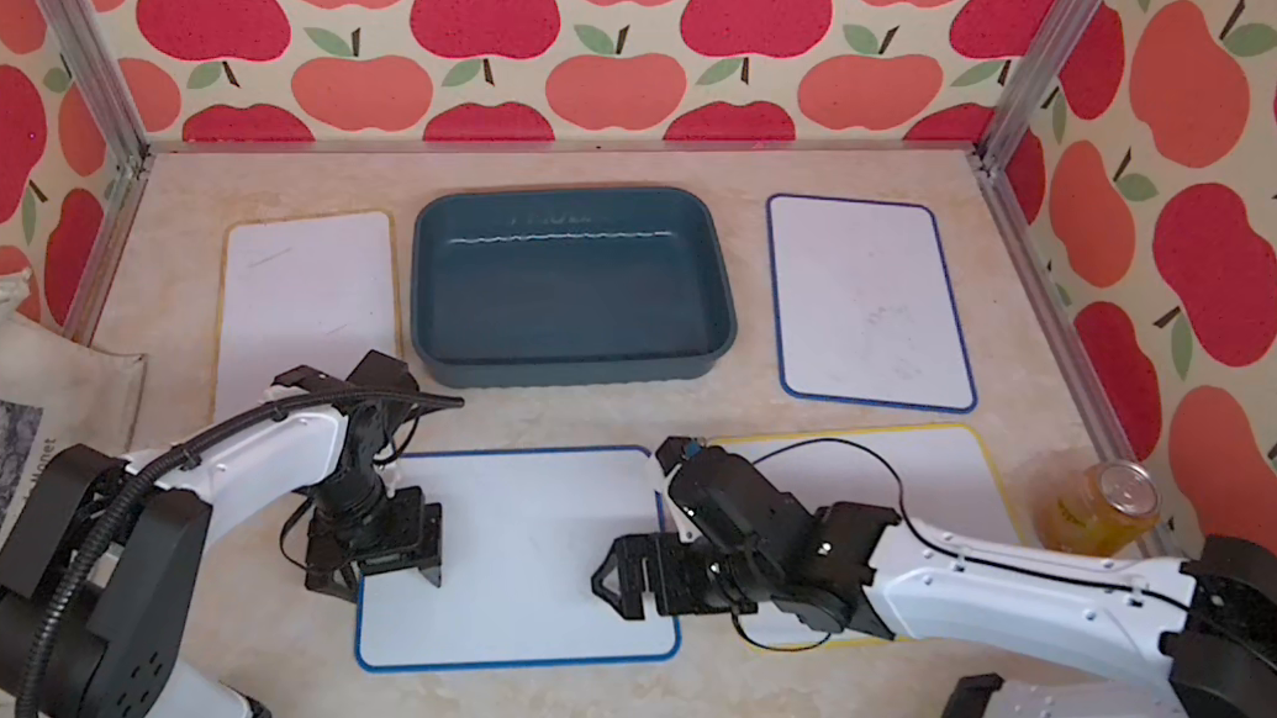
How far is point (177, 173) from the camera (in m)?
1.212
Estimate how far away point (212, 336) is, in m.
1.042
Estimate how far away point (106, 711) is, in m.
0.437
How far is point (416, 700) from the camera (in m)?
0.800
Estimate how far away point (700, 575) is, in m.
0.731
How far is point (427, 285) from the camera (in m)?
1.075
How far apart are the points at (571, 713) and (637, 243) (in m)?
0.539
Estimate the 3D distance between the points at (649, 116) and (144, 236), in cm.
68.1
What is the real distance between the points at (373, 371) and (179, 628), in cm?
31.8
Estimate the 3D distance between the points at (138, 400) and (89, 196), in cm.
34.5
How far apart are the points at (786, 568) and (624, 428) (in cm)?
32.7
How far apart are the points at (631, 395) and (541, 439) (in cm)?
11.3
